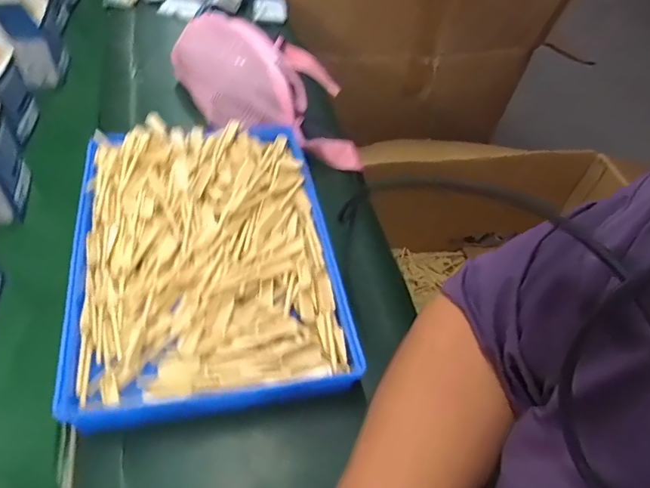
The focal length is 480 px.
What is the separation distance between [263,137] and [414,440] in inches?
14.47

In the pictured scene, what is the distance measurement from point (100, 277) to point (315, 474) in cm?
25.3

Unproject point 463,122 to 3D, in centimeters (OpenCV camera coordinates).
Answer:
(39.7, -35.1, 144.2)

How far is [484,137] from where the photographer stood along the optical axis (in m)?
1.540

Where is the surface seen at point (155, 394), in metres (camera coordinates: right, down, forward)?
(-0.132, 0.117, 0.363)

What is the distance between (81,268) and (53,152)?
31.4 cm

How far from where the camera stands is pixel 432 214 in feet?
3.520

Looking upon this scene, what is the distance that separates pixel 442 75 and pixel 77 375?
110.4 centimetres

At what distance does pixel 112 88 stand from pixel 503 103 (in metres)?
1.052

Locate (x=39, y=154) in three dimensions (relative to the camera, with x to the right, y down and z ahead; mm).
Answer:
(-399, -125, 643)

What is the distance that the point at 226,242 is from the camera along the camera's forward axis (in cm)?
45.7

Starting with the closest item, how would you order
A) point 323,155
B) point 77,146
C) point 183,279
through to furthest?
point 183,279, point 323,155, point 77,146

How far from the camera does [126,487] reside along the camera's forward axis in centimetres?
34.4

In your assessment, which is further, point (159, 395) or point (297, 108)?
point (297, 108)

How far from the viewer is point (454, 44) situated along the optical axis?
109.5 centimetres

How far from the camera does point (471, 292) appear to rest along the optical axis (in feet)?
1.201

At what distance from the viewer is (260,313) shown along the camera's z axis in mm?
417

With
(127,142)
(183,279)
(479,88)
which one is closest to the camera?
(183,279)

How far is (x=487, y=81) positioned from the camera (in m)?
1.261

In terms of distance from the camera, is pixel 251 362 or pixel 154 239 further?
pixel 154 239

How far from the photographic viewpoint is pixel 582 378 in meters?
0.241

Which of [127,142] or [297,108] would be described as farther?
[297,108]

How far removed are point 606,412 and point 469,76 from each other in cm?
113.0
